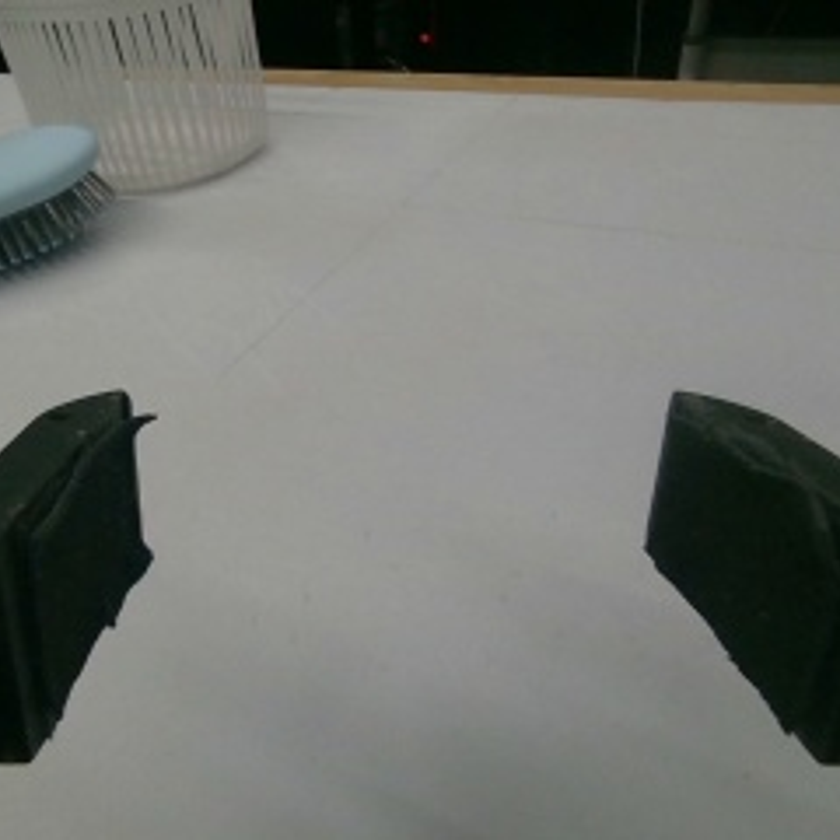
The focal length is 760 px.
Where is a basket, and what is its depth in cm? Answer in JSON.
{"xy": [138, 68], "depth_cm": 33.7}
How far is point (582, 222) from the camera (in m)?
0.298
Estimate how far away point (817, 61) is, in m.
1.399
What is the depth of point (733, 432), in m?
0.090
